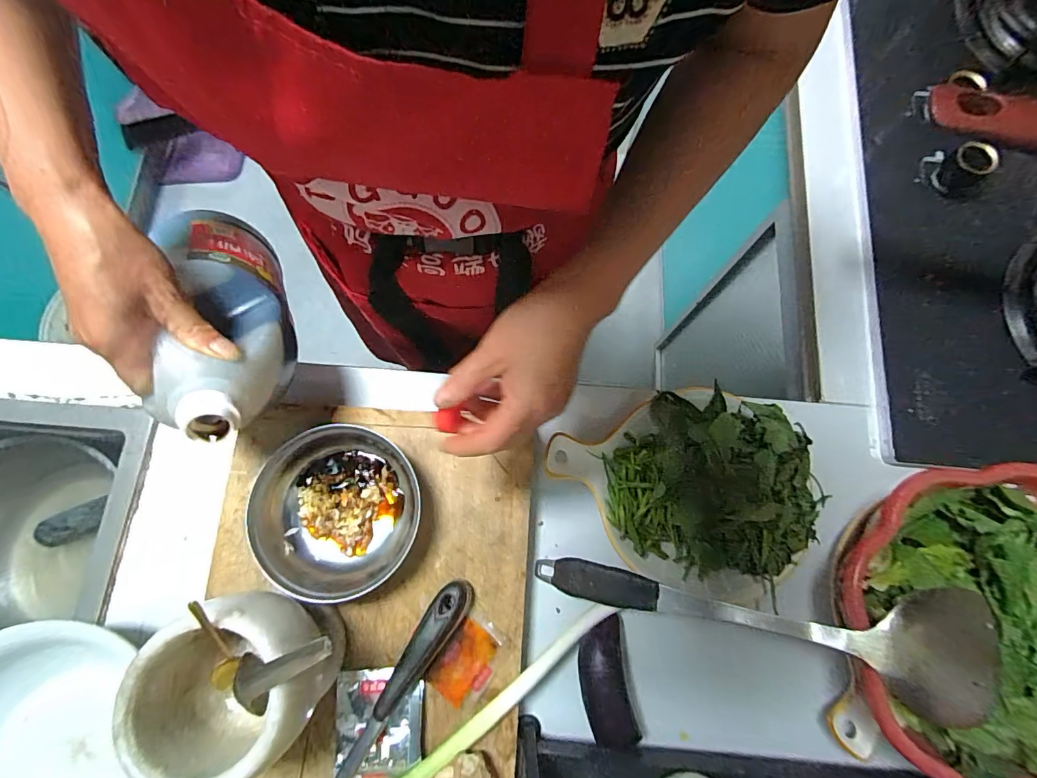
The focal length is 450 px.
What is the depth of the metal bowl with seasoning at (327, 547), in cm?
38.6
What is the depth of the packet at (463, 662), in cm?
37.6
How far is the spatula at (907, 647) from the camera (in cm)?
37.0
